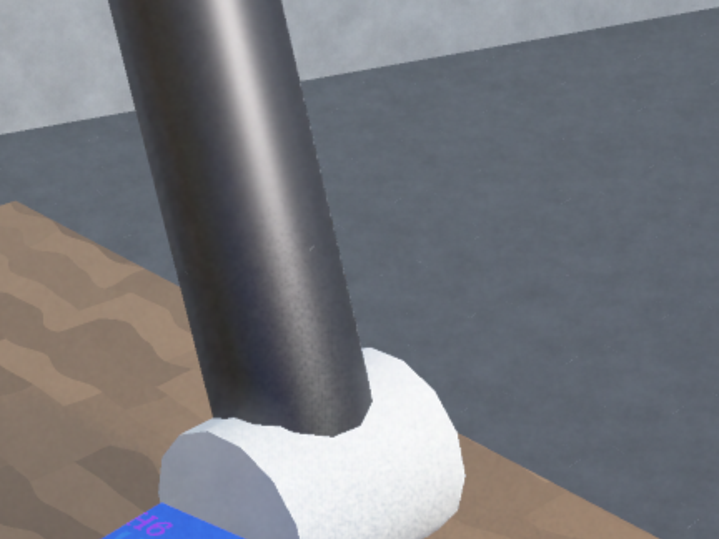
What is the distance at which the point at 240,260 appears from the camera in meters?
0.755

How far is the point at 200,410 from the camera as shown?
3.488 feet

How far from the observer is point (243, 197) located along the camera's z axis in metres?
0.749

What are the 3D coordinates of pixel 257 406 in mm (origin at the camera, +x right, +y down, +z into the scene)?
(-38, 51, 771)

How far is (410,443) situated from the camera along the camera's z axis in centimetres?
79.3

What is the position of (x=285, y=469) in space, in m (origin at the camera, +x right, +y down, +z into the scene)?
(-0.027, 0.073, 0.757)

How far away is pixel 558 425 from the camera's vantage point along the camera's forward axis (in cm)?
243.8

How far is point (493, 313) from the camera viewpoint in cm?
271.1

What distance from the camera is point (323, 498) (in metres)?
0.761

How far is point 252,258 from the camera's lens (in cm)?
75.4

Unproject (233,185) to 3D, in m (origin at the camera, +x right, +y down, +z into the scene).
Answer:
(-0.045, -0.030, 0.747)

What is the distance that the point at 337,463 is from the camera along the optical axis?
2.527ft
